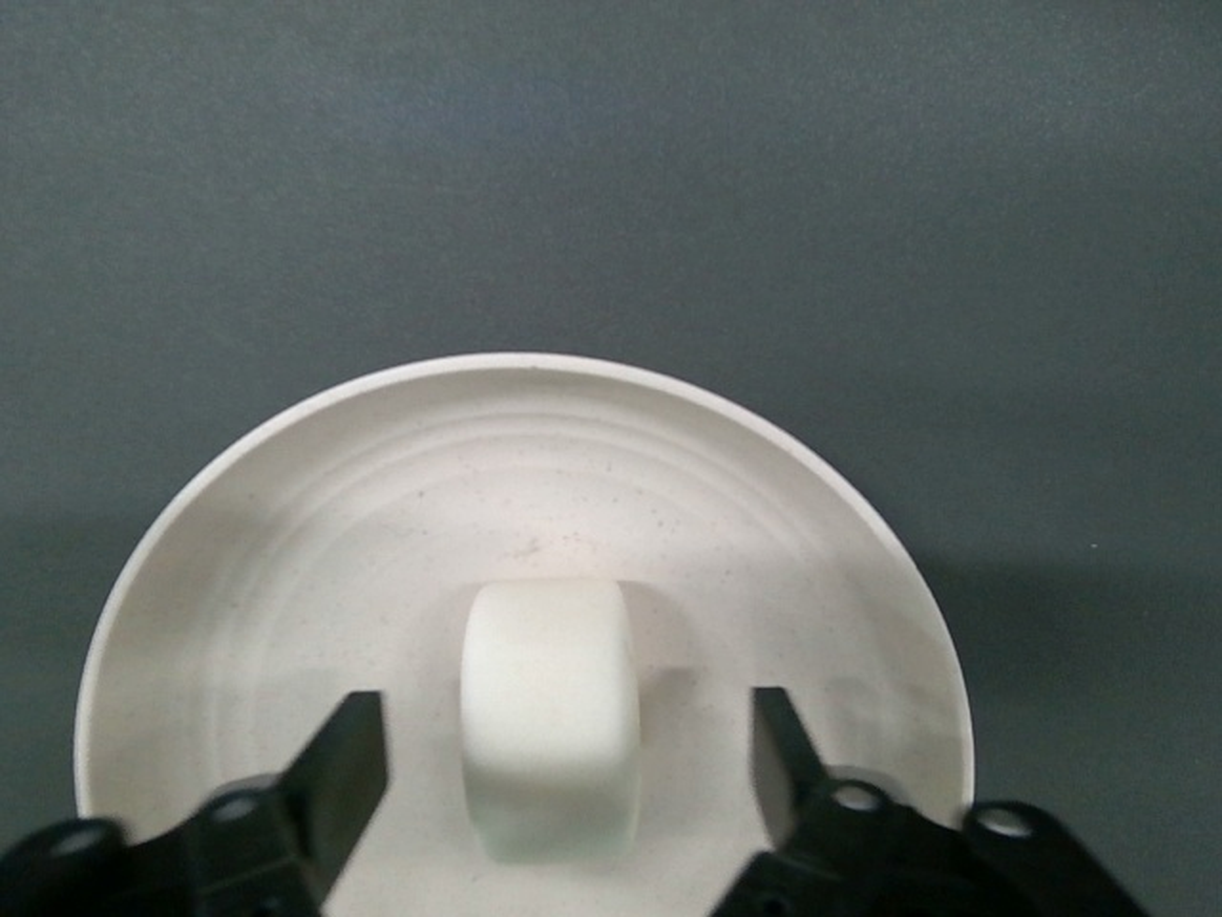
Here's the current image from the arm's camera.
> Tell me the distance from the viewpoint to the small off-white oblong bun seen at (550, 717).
The camera is 14.5 cm from the small off-white oblong bun seen at (550, 717).
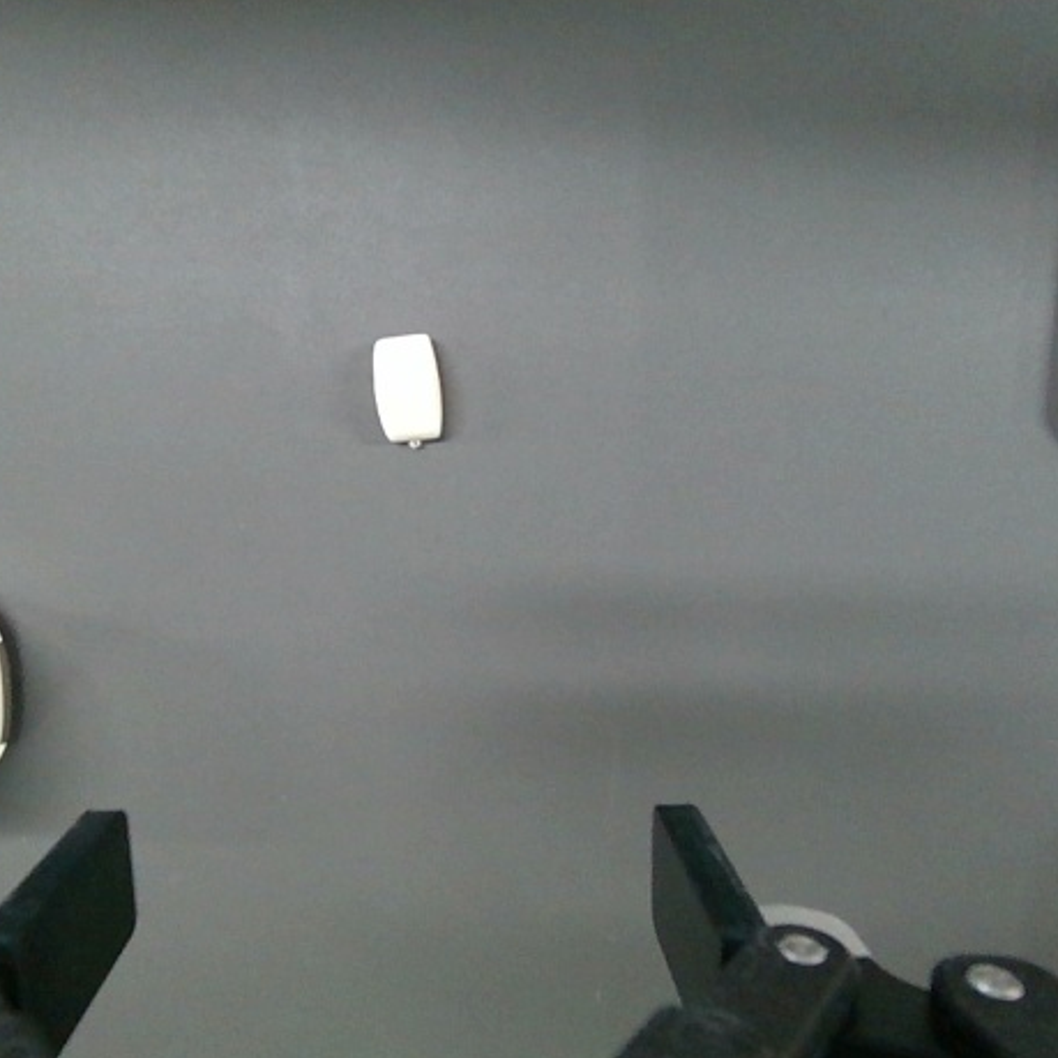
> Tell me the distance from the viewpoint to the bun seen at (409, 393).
The camera is 53.2 cm from the bun seen at (409, 393).
